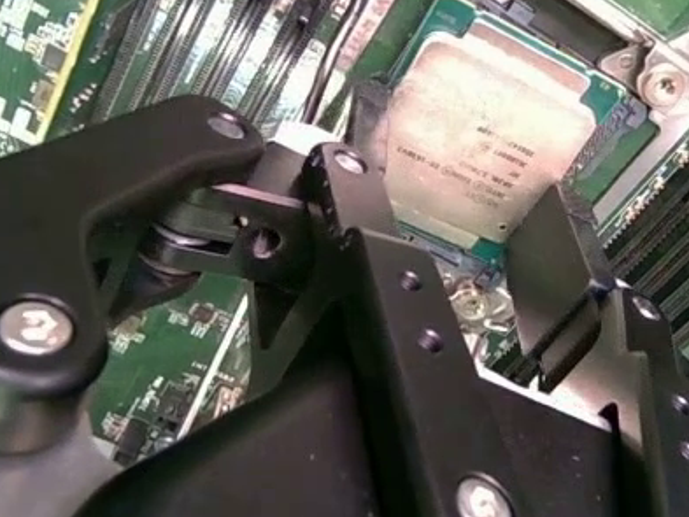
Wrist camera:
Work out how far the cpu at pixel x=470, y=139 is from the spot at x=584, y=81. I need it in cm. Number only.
2.7
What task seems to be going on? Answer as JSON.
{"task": "handling a CPU on a circuit board"}
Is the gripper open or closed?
It's open.
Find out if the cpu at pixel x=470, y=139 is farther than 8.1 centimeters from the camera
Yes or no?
yes
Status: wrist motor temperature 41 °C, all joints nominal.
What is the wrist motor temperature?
41 °C
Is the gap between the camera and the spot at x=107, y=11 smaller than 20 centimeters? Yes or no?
yes
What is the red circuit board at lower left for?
That circuit board is green, not red.
